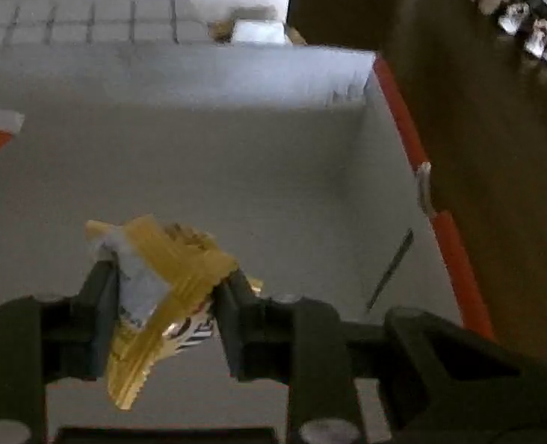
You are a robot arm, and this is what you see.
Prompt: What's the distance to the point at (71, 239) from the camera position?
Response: roughly 12.6 in

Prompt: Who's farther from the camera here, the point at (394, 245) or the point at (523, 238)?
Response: the point at (523, 238)

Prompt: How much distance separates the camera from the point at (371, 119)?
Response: roughly 12.3 in

